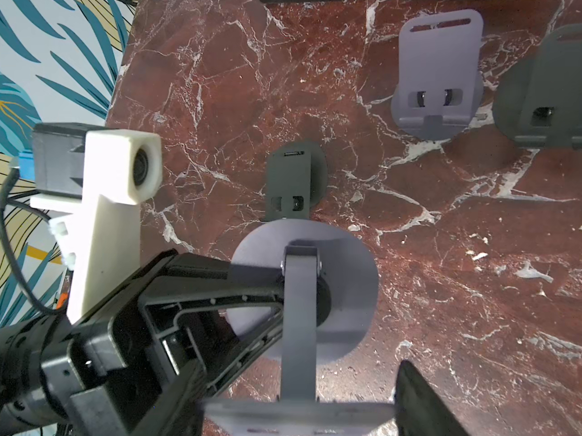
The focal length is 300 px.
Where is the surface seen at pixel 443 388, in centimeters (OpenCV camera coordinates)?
(13.7, 14.2, 27.6)

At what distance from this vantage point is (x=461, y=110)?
25.3 centimetres

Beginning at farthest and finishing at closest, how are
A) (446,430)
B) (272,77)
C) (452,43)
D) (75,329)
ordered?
(272,77) > (452,43) > (75,329) > (446,430)

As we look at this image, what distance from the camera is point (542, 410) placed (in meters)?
0.245

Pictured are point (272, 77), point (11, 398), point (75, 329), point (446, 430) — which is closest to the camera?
point (446, 430)

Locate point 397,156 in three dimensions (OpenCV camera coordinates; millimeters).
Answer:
(113, -61, 318)

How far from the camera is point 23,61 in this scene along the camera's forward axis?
1.645ft

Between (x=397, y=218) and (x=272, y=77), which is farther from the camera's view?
(x=272, y=77)

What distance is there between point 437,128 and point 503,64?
79 millimetres

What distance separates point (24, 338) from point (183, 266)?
9.0cm

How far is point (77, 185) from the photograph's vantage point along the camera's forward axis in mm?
141

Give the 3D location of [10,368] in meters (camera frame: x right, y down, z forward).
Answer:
(-0.142, 0.071, 0.161)

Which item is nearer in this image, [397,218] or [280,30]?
[397,218]

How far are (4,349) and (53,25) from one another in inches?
22.95

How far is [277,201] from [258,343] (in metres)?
0.212

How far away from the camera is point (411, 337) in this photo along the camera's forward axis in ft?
0.960

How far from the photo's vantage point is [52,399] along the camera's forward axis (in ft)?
0.518

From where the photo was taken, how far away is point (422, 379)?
3.34 inches

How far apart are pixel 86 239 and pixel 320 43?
345 millimetres

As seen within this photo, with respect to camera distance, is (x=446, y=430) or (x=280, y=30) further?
(x=280, y=30)

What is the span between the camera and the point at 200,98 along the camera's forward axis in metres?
0.460

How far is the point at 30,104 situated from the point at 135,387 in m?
0.593

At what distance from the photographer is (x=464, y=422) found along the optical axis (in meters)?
0.267
